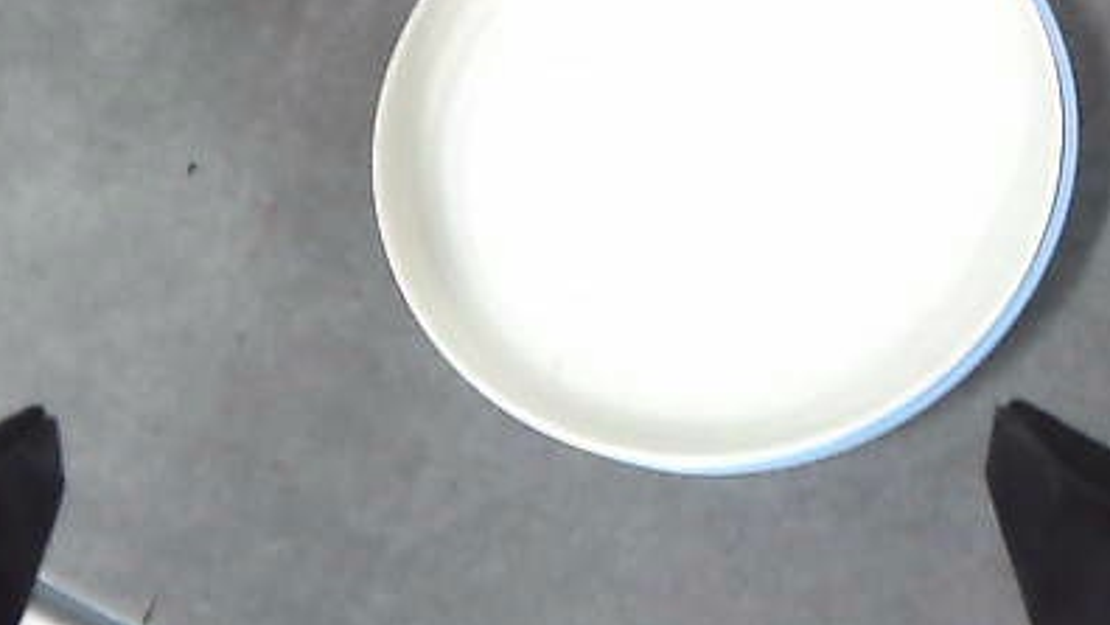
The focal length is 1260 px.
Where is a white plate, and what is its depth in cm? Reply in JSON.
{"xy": [724, 144], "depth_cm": 39.6}
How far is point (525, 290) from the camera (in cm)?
39.7
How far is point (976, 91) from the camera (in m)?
0.37
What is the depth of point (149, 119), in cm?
49.4
